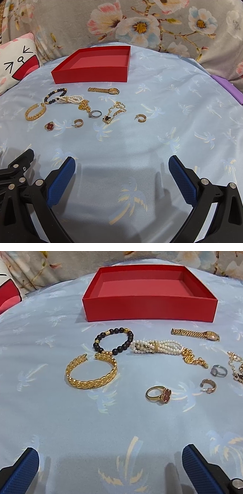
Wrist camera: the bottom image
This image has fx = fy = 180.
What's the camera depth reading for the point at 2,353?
27.0 cm.
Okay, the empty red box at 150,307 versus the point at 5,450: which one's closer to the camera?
The point at 5,450.
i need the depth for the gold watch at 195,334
26.3 cm.
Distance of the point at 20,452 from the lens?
12.9 cm.
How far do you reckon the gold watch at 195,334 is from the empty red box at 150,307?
8.9 cm.
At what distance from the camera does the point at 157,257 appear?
50.5 cm.
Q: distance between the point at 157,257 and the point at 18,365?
53.5 cm.
